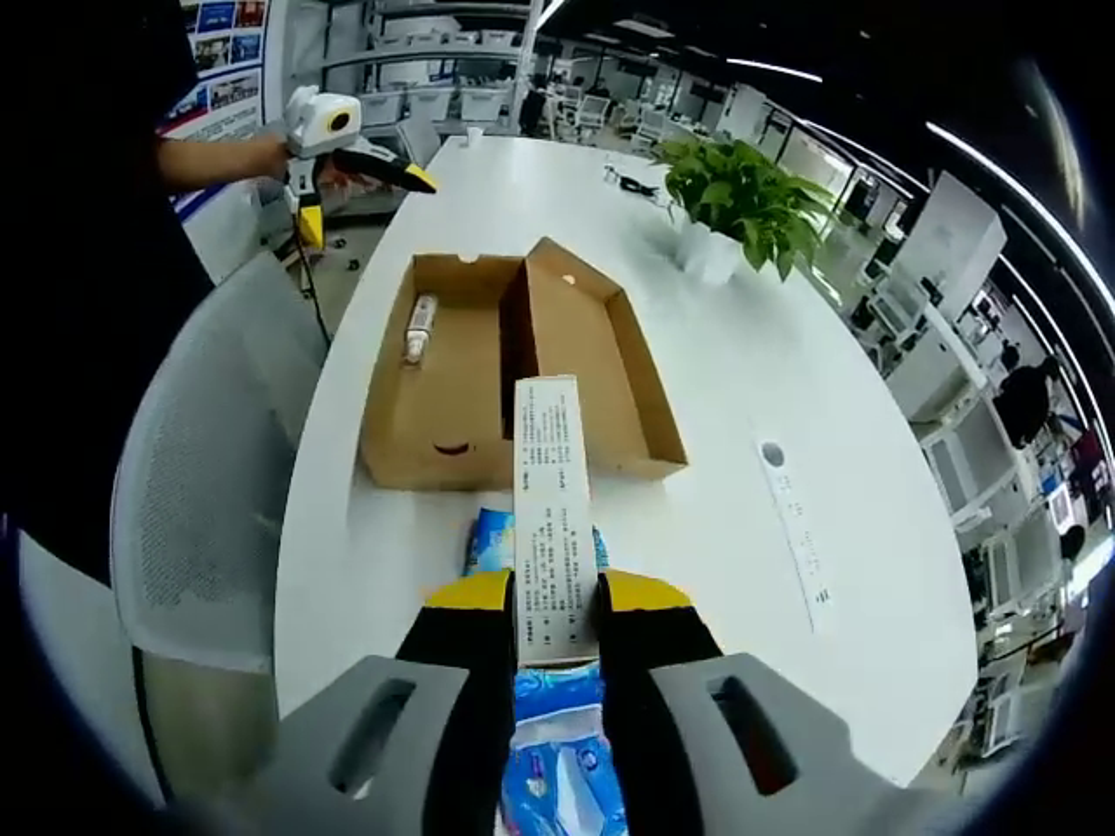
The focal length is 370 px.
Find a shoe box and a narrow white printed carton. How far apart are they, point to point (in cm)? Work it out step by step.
Shoe box: at (506, 375), depth ~ 44.7 cm
Narrow white printed carton: at (553, 514), depth ~ 12.5 cm
Difference in the image plane ~ 10.3 cm
Depth difference = 44.7 - 12.5 = 32.2 cm
Straight-line distance = sqrt(difference in the image plane**2 + depth difference**2) = sqrt(10.3**2 + 32.2**2) = 33.8 cm
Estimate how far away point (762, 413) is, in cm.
50.0
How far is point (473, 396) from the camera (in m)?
0.420
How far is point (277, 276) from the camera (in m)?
0.333
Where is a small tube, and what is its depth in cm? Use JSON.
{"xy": [418, 324], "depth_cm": 43.2}
